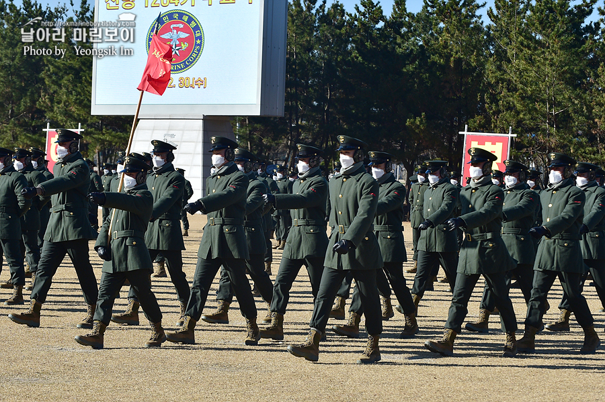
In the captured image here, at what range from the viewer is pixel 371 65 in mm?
70437

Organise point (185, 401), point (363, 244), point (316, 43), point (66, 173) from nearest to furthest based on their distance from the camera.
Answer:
point (185, 401)
point (363, 244)
point (66, 173)
point (316, 43)

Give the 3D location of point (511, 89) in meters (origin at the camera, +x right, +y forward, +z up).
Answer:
(8.80, 62.75, 4.69)

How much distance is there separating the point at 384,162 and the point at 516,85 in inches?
1725

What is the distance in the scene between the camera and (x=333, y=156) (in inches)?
2975

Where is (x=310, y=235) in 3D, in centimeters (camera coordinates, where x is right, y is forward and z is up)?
(7, 1438, -33)

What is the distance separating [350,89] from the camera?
73937 mm

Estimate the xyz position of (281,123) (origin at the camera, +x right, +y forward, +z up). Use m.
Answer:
(-1.09, 79.00, 4.13)

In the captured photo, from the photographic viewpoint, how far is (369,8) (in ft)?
244

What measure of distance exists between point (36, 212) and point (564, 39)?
122 feet

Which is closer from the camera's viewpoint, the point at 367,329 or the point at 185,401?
the point at 185,401

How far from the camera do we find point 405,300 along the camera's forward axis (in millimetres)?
15305

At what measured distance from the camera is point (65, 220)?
15148mm

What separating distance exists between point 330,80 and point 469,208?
203ft

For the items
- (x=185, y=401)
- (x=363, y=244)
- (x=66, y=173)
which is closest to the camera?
(x=185, y=401)

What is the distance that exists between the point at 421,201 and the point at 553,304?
3926mm

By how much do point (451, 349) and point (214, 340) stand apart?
2374mm

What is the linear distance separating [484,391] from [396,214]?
6.50 meters

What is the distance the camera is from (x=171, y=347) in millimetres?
13398

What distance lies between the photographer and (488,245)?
13391mm

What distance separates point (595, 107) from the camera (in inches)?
2133

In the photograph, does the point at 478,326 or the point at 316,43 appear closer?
the point at 478,326

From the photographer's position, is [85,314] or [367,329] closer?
[367,329]
